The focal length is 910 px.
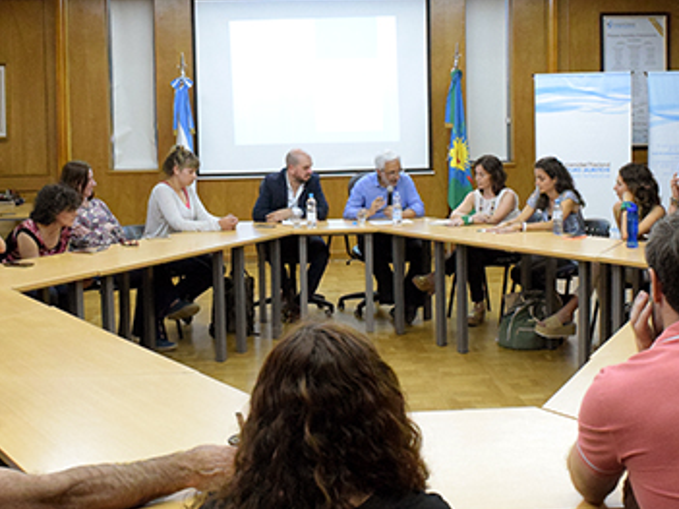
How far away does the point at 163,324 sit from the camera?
613 centimetres

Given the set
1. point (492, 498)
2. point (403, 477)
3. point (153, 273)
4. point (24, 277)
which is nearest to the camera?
point (403, 477)

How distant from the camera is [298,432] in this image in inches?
53.4

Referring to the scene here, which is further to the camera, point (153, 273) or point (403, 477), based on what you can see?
point (153, 273)

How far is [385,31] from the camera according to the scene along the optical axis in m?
9.06

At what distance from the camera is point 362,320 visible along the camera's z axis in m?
6.67

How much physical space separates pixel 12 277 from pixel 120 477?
10.0 ft

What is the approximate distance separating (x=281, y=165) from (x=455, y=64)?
6.67 ft

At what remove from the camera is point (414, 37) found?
29.8ft

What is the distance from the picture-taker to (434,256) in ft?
20.2

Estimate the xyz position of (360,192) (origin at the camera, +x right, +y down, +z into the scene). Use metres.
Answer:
(0.17, -0.48, 6.98)

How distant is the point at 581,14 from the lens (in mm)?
9120

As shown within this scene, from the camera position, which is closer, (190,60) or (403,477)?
(403,477)

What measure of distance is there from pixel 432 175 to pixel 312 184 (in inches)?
102

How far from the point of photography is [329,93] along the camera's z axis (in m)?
9.15

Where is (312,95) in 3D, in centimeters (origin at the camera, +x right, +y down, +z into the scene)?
(-27, -160, 916)

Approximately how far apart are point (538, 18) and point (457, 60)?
0.97 meters

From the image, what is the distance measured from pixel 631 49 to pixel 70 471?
8.54 meters

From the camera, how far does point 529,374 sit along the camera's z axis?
518 centimetres

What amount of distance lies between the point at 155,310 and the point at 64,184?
1.03 m

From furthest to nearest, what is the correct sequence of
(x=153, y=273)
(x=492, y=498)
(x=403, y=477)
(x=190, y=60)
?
(x=190, y=60)
(x=153, y=273)
(x=492, y=498)
(x=403, y=477)

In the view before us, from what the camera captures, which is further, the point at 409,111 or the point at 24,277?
the point at 409,111

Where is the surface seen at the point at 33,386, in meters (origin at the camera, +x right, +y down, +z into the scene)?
(-0.92, 0.39, 2.82)
